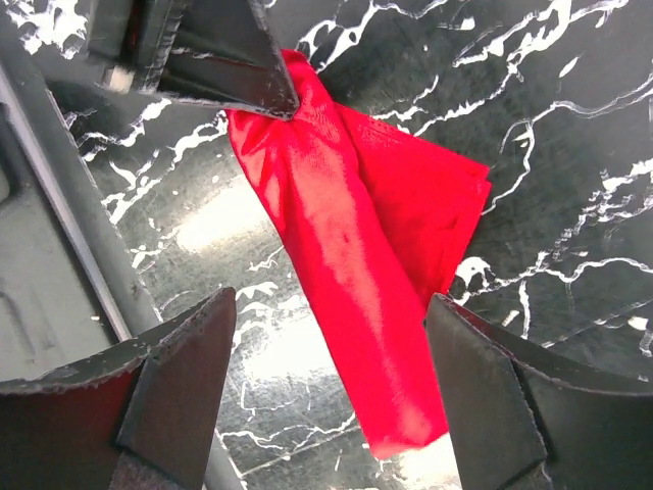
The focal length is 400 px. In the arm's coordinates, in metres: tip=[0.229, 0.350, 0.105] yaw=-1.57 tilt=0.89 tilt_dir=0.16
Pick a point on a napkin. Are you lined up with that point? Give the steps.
Napkin: at (347, 235)
Going straight down, the gripper lands at: (348, 289)
Offset right in the picture ≈ 0.000 m
Offset up in the picture ≈ 0.026 m
Picture right, in the arm's axes = (cos(yaw), sin(yaw)) = (cos(-1.57), sin(-1.57)) = (0.001, -1.000)
Picture up, in the arm's axes = (-sin(yaw), cos(yaw)) = (1.000, 0.001)
Move = offset right · picture right + offset up · picture up = 0.000 · (0.001, -1.000) + 0.026 · (1.000, 0.001) = (0.026, 0.000) m
New position = tip + move = (0.229, 0.350) + (0.026, 0.000) = (0.255, 0.350) m
Distance to move = √(0.026² + 0.000²) = 0.026 m
Lined up (within 0.02 m)? 0.026 ≥ 0.02, so no
